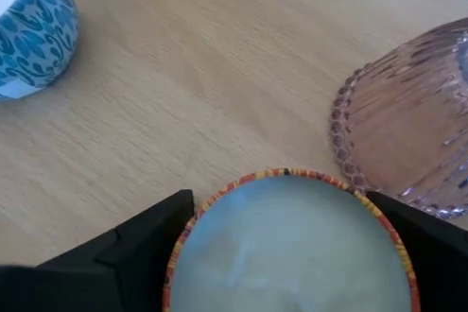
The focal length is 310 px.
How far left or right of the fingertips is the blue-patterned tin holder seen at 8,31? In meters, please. 0.086 meters left
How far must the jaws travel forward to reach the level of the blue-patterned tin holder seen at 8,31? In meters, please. approximately 0.006 meters
